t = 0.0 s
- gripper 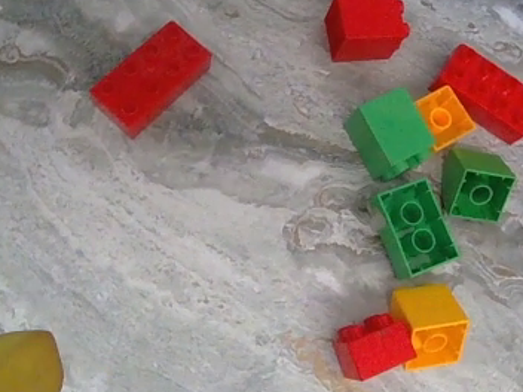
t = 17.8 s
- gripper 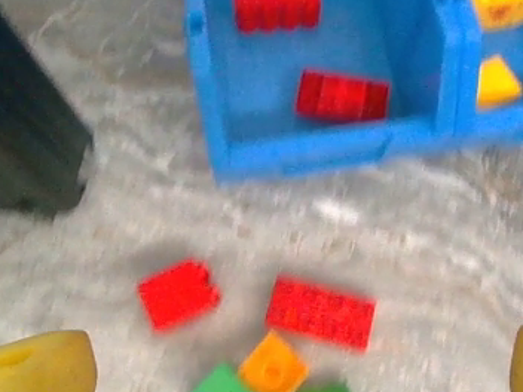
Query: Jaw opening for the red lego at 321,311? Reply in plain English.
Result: The red lego at 321,311: about 3.1 centimeters.
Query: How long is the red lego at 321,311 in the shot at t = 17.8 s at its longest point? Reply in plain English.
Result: Around 6.2 centimeters, longest side.
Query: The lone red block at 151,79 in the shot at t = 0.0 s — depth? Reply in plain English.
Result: It's roughly 32.1 centimeters from the lens.
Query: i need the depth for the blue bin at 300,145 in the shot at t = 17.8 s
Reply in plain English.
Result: Approximately 36.1 centimeters.
